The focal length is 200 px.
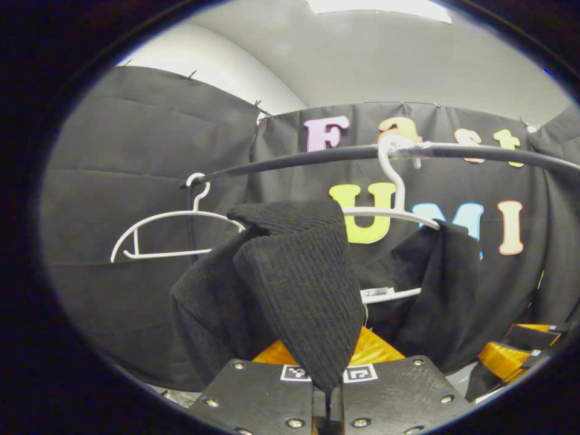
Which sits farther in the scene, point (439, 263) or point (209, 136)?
point (209, 136)

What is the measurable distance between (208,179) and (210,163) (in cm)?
80.8

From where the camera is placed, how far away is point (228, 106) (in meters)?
1.20

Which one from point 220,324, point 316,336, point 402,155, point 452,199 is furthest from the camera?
point 452,199

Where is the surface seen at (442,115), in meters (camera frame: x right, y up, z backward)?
(0.895, 0.744, -0.750)

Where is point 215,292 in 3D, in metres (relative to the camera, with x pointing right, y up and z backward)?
(-0.064, -0.068, -0.139)

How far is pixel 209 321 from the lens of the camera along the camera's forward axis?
129 millimetres

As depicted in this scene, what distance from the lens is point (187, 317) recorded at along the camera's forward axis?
12.1 cm

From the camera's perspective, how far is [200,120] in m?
1.02

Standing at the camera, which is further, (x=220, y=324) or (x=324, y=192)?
(x=324, y=192)

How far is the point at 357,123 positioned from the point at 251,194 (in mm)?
870

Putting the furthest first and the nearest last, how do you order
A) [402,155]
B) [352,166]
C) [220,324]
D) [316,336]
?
[352,166] → [402,155] → [220,324] → [316,336]

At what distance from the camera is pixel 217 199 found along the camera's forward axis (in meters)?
1.15

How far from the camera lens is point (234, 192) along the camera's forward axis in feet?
4.11

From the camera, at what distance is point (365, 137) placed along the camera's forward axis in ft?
3.27

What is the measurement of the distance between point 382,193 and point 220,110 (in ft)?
4.19

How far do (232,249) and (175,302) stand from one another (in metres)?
0.07

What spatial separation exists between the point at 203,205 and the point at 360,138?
1030 millimetres

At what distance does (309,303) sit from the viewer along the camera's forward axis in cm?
8.3

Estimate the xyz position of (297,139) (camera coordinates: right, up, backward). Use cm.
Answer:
(3.4, 60.9, -124.2)

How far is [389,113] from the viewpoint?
0.94 meters

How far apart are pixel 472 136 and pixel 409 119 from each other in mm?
426

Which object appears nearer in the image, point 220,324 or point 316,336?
point 316,336
